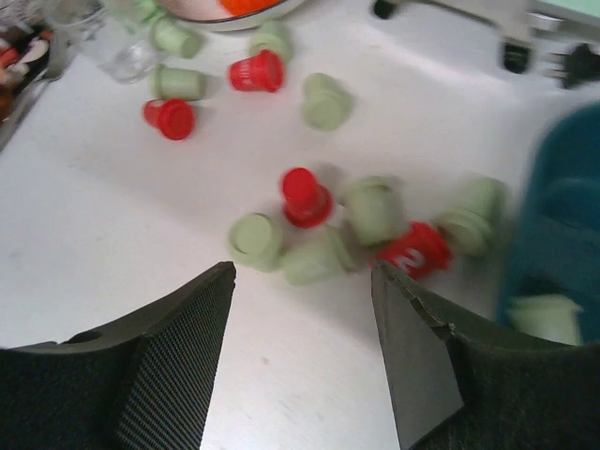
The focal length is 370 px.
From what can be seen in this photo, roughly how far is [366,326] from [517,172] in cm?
15.2

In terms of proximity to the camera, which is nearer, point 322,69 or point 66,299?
point 66,299

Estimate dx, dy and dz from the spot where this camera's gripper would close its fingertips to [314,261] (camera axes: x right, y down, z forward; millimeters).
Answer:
(13, 3, 85)

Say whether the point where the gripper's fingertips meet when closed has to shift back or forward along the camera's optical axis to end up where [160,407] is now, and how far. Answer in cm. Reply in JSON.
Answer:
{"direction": "back", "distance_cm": 7.2}

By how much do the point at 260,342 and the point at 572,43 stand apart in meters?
0.31

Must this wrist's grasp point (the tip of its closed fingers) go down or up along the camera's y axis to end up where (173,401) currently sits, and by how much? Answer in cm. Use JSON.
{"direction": "down", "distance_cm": 2.2}

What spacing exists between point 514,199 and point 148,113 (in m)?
0.30

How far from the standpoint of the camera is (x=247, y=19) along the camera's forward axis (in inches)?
13.35

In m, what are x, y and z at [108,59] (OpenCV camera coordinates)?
(-0.191, -0.165, 0.357)

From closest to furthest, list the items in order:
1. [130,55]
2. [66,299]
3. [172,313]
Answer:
[172,313] < [66,299] < [130,55]

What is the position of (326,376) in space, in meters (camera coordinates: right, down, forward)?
(0.015, 0.093, 0.228)

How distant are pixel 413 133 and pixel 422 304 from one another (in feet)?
0.72

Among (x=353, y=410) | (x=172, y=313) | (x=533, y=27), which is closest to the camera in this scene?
(x=172, y=313)

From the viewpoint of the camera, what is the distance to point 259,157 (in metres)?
0.31

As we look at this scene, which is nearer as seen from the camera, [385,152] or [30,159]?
[385,152]

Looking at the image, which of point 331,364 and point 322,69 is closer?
point 331,364

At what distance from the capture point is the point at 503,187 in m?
0.26

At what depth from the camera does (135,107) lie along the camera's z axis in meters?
0.37

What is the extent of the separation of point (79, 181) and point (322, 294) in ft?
0.84

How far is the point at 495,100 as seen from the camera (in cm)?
28.5

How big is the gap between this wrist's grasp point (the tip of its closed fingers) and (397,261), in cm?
9.6

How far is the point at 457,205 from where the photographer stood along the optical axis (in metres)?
0.23

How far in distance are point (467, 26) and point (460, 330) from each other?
13.14 inches

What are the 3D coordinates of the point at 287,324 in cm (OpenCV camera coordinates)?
(-1.0, 6.5, 24.7)

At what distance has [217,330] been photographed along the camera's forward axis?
0.13 meters

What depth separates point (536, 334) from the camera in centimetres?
18.9

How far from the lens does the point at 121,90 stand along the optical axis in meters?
0.38
